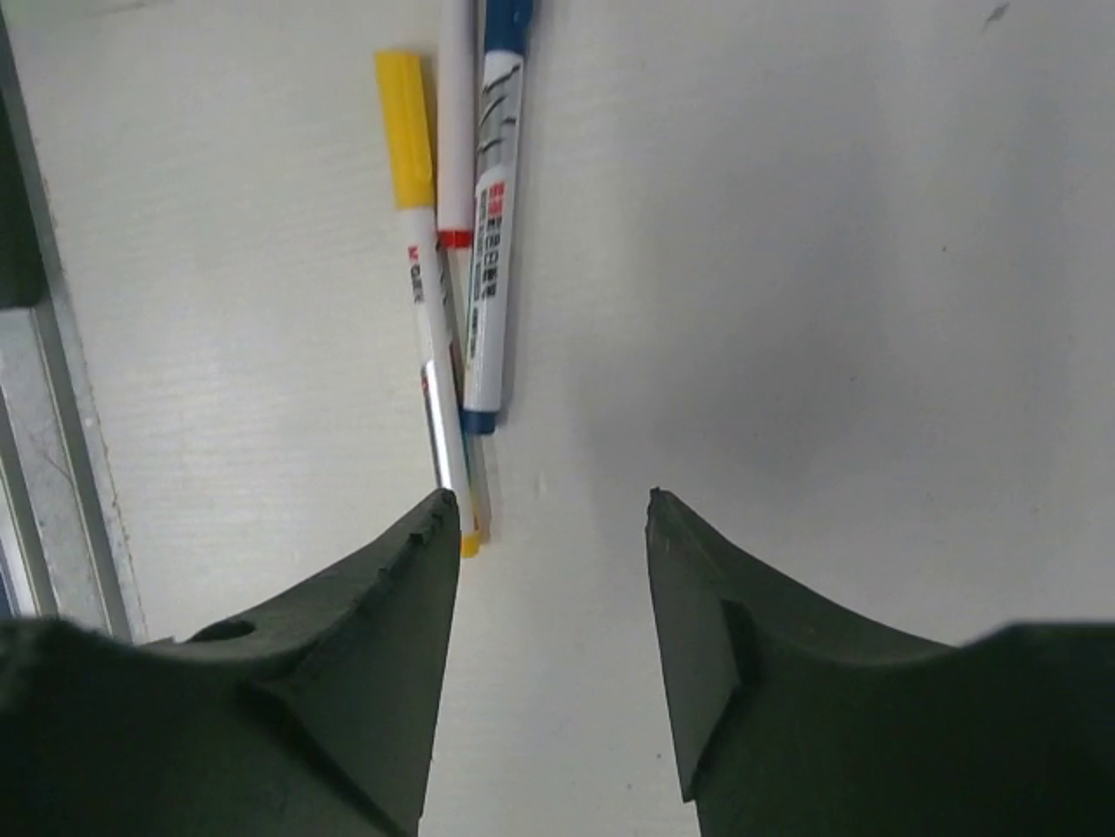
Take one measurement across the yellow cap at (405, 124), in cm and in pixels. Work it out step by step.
Real span ~ 3.9 cm
Edge pixels: (396, 50), (416, 206)
Span in the image = sqrt((416 - 396)**2 + (206 - 50)**2) = 157 px
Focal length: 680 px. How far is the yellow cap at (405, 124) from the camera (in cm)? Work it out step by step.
Distance = focal length * real span / span in the image = 680 * 3.9 / 157 = 16.9 cm
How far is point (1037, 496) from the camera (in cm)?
17.4
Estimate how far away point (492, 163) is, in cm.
17.4
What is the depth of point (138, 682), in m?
0.041
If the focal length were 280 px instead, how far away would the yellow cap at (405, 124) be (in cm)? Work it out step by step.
Distance = focal length * real span / span in the image = 280 * 3.9 / 157 = 7.0 cm
